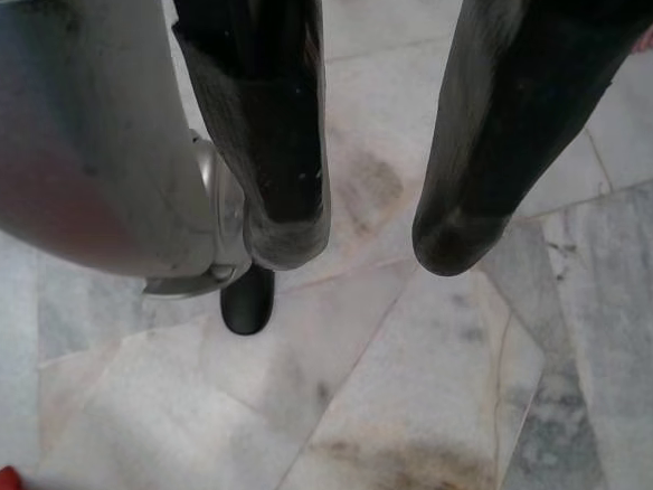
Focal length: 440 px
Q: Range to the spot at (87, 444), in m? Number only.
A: 0.55
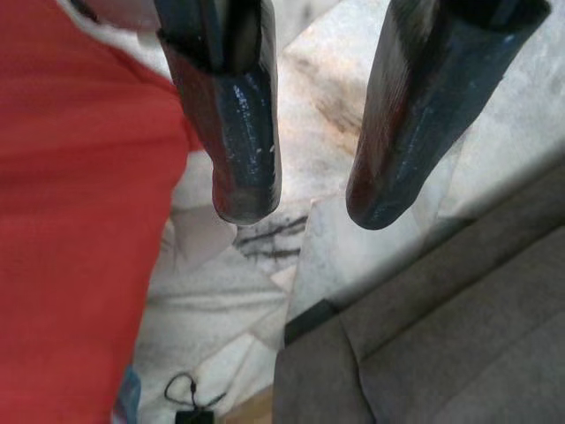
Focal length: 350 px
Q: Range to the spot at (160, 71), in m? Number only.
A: 0.55
